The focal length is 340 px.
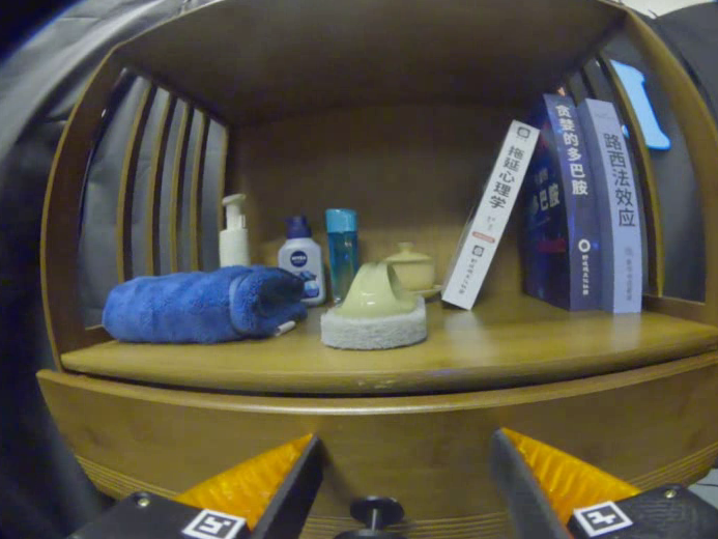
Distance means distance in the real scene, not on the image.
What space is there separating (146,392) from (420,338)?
17.9 centimetres

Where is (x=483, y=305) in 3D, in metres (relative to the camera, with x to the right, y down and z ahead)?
(0.136, 0.043, 0.352)

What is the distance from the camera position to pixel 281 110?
511 mm

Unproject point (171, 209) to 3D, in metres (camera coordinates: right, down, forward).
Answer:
(-0.246, -0.096, 0.391)

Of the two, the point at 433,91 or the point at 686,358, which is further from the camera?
the point at 433,91

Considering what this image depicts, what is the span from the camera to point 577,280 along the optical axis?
279 millimetres

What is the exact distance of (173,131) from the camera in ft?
1.247

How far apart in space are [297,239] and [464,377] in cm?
35.2

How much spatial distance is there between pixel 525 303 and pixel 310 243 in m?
0.290

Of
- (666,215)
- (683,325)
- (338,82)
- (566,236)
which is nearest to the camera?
(683,325)

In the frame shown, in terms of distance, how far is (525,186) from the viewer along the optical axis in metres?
0.405

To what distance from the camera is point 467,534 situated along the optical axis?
0.122m

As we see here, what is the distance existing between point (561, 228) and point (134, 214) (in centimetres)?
45.8

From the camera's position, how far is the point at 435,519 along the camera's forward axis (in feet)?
0.412

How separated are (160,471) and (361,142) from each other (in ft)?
1.798

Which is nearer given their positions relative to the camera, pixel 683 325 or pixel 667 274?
pixel 683 325

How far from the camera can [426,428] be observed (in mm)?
130

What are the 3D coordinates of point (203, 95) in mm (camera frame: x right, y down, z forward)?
(-242, -306, 407)

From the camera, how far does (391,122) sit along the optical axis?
1.705ft

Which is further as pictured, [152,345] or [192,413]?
[152,345]

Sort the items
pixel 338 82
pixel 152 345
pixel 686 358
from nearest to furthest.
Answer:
pixel 686 358 < pixel 152 345 < pixel 338 82

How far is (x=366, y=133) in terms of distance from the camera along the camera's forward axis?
524mm

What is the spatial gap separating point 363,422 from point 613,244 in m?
0.273
